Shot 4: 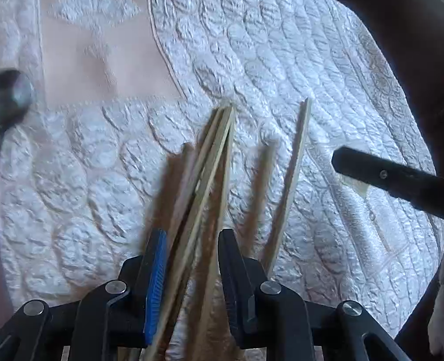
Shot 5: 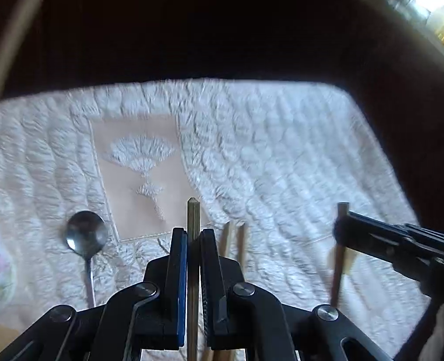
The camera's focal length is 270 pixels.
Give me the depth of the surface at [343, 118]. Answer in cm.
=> 46.8 centimeters.
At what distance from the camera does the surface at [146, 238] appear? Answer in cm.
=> 25.2 centimeters.
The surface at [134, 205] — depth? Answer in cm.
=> 26.4 centimeters.
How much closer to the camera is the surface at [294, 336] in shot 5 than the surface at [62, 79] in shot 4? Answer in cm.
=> 8.8 centimeters.
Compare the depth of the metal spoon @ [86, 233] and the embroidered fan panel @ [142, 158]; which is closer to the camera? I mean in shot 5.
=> The metal spoon.
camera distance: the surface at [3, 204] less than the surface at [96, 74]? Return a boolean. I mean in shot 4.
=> True
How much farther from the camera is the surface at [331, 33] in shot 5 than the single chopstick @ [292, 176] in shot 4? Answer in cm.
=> 55.4 centimeters.
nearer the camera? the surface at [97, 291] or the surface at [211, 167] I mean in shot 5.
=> The surface at [97, 291].
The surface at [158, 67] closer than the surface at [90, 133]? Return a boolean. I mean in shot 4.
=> False
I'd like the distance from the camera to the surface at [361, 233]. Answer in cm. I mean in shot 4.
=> 22.6 centimeters.
